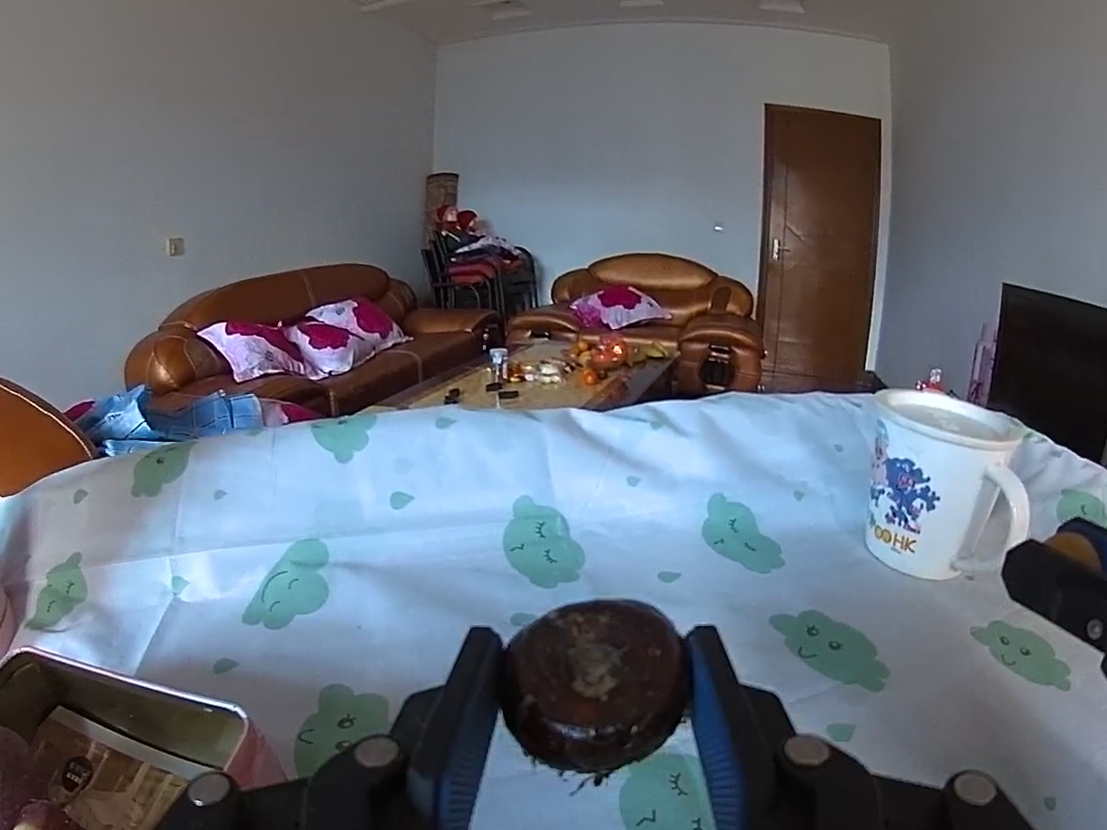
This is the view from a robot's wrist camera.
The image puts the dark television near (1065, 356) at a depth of 45.3 in.
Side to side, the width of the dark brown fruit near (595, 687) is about 1.4 in.
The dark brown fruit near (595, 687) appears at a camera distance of 4.0 in.
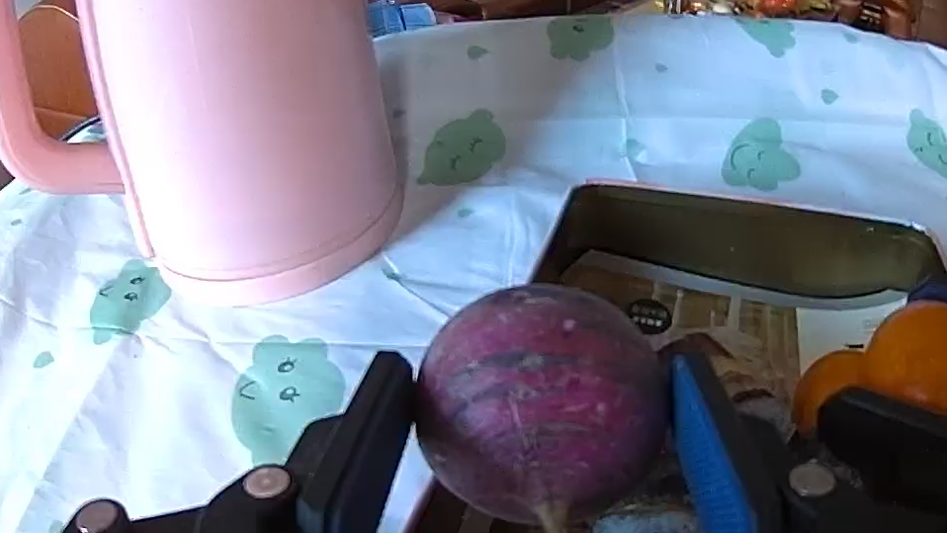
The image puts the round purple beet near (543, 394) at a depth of 4.0 in.
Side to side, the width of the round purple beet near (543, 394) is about 1.8 in.
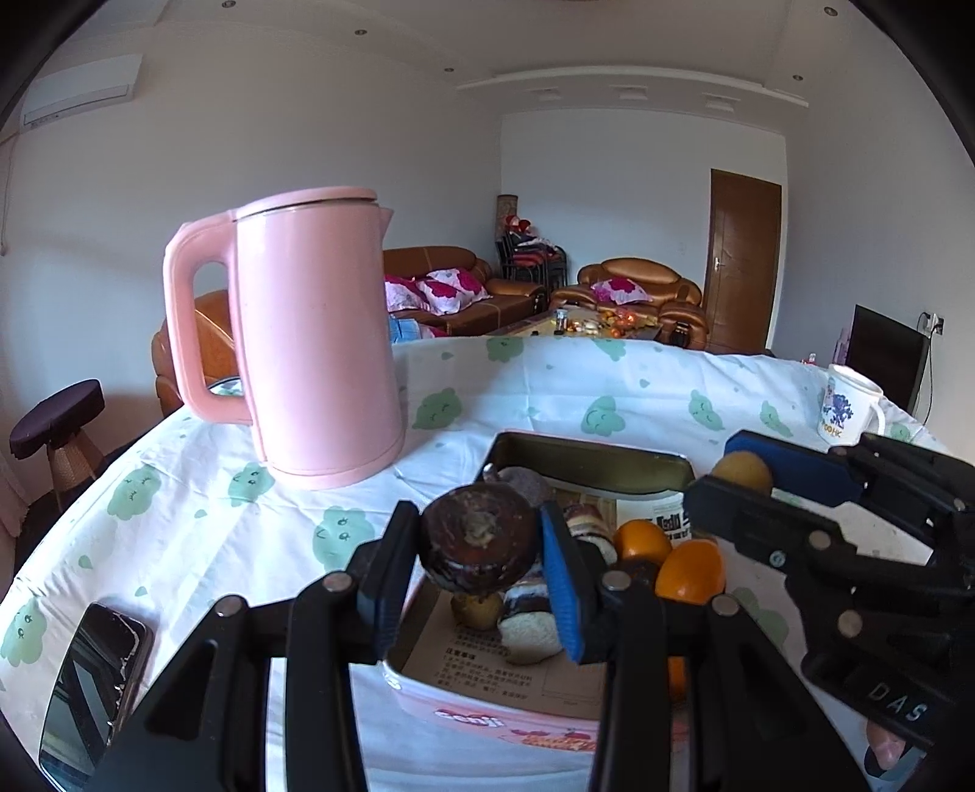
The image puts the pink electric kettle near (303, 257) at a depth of 8.4 in.
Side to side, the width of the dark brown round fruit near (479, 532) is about 1.4 in.
